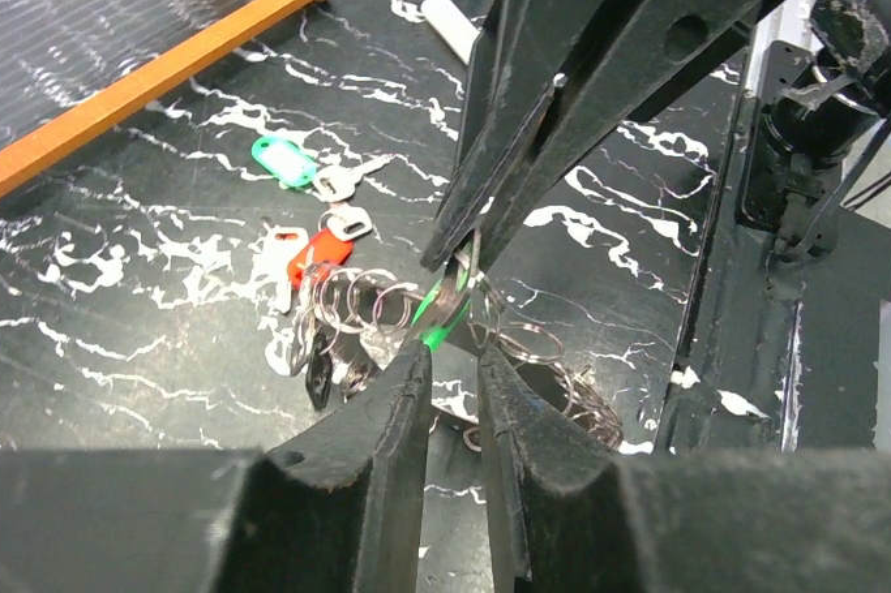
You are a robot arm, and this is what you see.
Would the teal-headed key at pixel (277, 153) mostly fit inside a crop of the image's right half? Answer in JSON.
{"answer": "no"}
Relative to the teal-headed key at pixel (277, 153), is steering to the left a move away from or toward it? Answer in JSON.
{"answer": "toward"}
